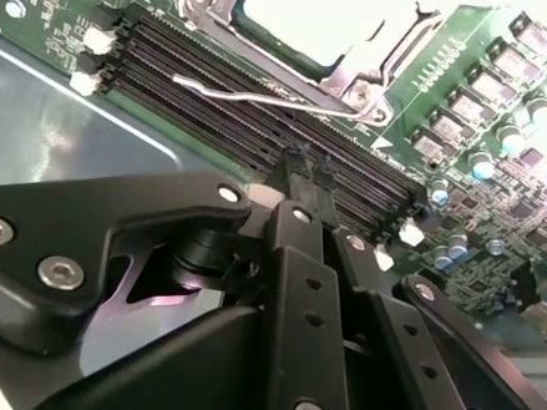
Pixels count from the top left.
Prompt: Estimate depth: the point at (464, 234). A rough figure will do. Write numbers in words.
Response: Twenty-three centimetres

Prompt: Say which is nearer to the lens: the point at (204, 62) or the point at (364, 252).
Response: The point at (364, 252)

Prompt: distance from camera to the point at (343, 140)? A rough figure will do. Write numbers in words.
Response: Twenty-one centimetres

